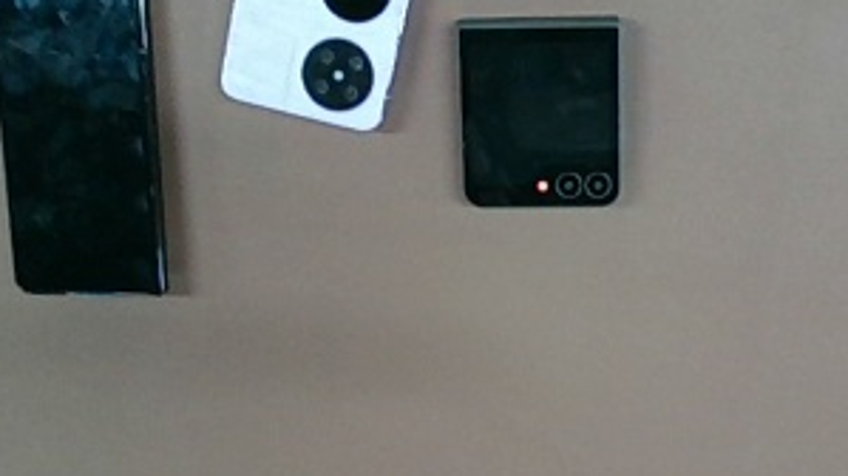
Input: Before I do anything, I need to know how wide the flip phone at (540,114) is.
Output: approximately 7.1 cm
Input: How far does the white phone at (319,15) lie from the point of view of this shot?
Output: approximately 47.8 cm
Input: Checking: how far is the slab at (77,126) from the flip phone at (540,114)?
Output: approximately 21.1 cm
